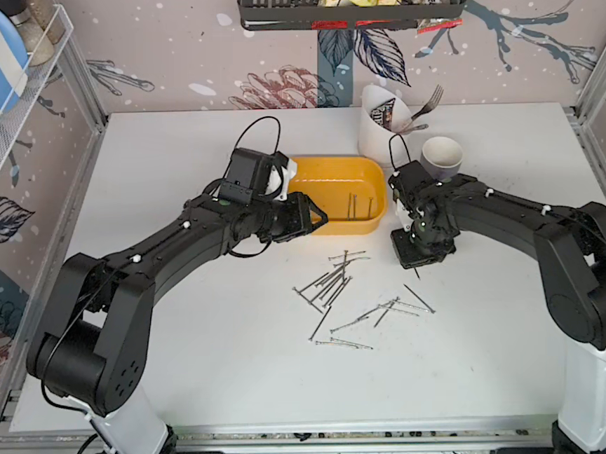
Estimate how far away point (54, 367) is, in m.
0.47
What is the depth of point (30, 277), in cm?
100.2
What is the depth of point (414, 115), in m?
1.09
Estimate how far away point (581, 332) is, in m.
0.53
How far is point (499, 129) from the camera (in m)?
1.24
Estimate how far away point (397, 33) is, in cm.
114.0
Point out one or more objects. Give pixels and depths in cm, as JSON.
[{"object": "steel nail", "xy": [405, 285], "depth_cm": 95.2}, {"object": "steel nail long diagonal", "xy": [379, 307], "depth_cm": 92.5}, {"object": "steel nail pile", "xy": [321, 294], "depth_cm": 94.2}, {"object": "steel nail bottom", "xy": [320, 342], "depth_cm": 88.2}, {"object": "metal fork in cup", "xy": [436, 95], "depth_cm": 106.8}]
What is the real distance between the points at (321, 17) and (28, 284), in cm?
76.5
